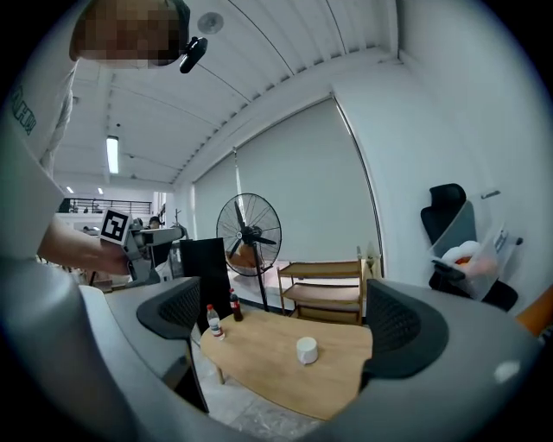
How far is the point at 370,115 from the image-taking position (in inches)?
34.58

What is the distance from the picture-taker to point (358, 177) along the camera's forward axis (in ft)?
3.808

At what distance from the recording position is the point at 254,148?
1874mm

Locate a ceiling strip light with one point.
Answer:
[114,154]

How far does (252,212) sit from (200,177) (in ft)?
8.163

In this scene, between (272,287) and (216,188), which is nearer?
(272,287)

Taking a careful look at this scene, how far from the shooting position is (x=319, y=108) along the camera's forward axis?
133.5cm

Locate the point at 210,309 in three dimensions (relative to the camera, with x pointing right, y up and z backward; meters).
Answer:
(-0.377, -0.496, -0.578)

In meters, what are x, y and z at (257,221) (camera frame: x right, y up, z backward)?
(-0.199, -0.028, -1.130)

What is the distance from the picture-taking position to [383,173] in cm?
87.2

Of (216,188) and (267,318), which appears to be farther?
(216,188)

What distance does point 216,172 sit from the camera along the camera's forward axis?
2416 millimetres

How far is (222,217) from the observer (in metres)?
1.307

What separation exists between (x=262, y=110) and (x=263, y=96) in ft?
0.763

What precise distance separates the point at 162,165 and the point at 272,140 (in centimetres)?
271.6

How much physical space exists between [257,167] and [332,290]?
1765 millimetres

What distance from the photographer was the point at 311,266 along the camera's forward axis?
112.7cm

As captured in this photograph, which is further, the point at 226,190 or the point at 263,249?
the point at 226,190
